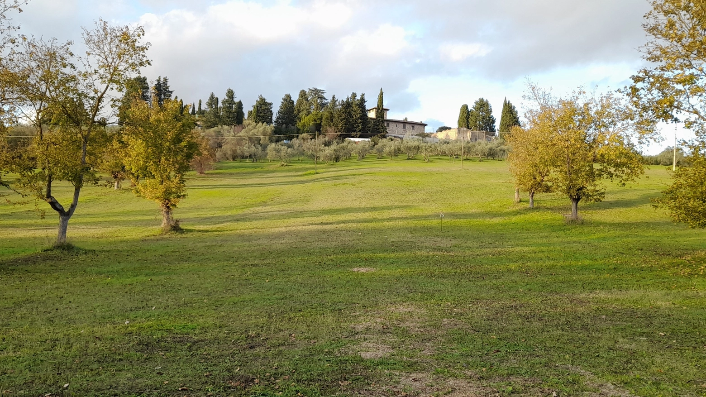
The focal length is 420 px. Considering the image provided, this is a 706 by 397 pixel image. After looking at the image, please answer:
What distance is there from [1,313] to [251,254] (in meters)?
8.54

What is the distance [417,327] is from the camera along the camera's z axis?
7664 mm

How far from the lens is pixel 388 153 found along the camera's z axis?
251 ft

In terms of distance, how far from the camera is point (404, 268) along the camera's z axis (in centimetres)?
1335

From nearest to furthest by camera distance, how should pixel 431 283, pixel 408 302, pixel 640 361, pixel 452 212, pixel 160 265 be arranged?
pixel 640 361
pixel 408 302
pixel 431 283
pixel 160 265
pixel 452 212

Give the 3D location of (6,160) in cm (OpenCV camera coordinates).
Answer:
(-1142, -125, 1398)

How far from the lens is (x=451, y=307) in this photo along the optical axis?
8.96m

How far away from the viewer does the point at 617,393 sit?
16.3 ft

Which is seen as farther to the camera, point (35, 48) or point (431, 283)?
point (35, 48)

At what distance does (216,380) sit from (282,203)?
29968 millimetres

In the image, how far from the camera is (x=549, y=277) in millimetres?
11930

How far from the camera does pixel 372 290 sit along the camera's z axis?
34.8 feet

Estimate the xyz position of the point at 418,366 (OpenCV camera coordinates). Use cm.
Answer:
(89, 228, 576)

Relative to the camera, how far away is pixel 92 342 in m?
6.63

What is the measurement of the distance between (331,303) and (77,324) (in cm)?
480

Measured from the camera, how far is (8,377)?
520 cm

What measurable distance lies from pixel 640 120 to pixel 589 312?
25.0 feet

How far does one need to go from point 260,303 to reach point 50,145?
11934mm

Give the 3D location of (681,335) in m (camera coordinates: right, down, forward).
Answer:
(5.40, 2.25, 6.98)

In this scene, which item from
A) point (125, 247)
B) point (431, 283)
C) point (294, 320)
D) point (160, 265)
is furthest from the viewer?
point (125, 247)

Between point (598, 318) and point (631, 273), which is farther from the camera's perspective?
point (631, 273)

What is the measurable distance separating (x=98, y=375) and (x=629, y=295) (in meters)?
10.5

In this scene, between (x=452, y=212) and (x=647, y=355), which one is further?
(x=452, y=212)
